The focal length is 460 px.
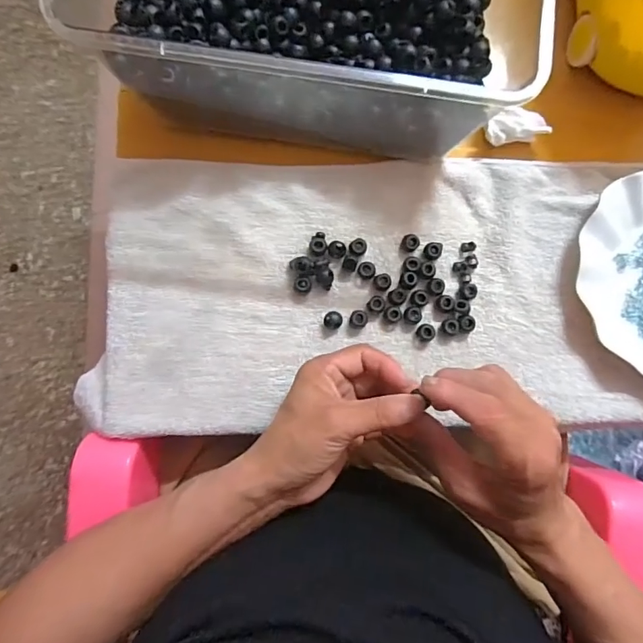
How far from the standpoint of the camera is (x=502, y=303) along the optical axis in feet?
1.316

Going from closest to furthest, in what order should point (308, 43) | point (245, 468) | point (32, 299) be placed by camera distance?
point (245, 468)
point (308, 43)
point (32, 299)

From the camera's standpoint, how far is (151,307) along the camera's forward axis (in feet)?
1.284

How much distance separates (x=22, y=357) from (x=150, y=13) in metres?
0.730

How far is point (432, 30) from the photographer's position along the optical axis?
36.2 centimetres

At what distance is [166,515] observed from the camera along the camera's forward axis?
13.10 inches

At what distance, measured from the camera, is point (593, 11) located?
1.263ft

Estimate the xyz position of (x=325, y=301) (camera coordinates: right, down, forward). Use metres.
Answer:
(0.004, -0.017, 0.397)

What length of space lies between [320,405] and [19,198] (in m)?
0.902

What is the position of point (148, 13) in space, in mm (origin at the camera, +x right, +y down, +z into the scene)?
(-123, -220, 333)

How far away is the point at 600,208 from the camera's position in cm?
38.9

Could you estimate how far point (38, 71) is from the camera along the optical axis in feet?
3.074

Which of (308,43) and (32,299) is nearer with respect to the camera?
(308,43)

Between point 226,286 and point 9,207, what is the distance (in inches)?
29.40

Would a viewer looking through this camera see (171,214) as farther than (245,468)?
Yes

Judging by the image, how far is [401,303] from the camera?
0.391 metres

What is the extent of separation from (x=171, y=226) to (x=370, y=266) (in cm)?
17.3

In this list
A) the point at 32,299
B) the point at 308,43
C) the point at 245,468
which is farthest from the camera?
the point at 32,299

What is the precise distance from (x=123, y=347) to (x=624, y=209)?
444mm

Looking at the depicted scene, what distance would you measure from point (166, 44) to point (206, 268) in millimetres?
172

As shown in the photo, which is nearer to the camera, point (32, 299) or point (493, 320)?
point (493, 320)

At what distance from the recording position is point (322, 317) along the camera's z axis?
39.4 cm

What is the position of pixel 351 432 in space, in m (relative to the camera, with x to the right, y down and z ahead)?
(0.020, 0.073, 0.305)
